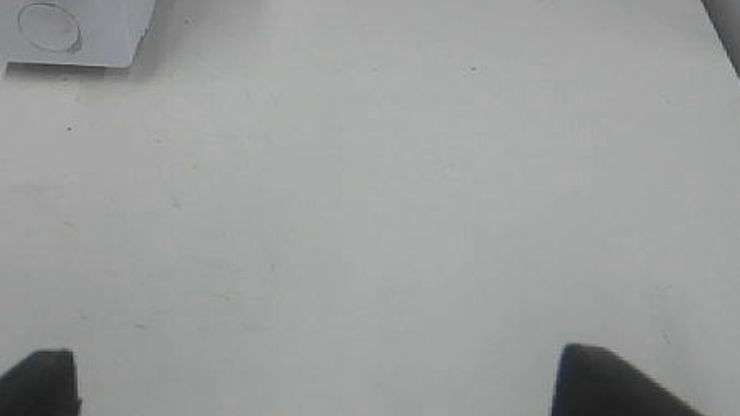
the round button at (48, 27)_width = 0.035 m
